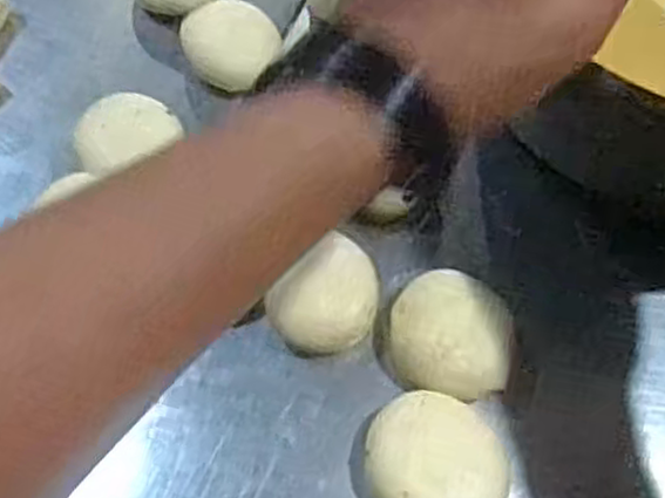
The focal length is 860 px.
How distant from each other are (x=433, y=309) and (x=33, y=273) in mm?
248

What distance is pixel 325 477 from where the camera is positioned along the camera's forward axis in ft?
1.303

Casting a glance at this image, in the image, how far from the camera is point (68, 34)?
52.4 cm

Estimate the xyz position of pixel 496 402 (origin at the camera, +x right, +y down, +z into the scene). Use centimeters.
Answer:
(7.5, 7.1, 41.1)

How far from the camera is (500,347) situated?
0.406 meters

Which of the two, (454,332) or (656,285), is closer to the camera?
(454,332)

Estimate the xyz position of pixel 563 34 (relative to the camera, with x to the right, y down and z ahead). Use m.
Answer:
(0.063, -0.059, 0.247)

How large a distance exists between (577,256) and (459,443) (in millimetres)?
131

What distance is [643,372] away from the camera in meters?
0.427

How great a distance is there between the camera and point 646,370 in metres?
0.427

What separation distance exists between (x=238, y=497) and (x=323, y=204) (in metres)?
0.210

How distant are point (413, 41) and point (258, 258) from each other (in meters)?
0.074

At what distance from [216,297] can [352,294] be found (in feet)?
0.677

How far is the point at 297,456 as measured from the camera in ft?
1.315

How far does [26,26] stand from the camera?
0.523m

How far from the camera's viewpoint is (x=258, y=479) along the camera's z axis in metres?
0.396

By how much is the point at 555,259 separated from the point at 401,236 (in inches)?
3.15

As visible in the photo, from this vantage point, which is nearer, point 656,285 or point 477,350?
point 477,350

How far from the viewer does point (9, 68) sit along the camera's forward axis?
1.650 ft

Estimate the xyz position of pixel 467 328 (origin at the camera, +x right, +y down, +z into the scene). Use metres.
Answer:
(0.061, 0.037, 0.406)
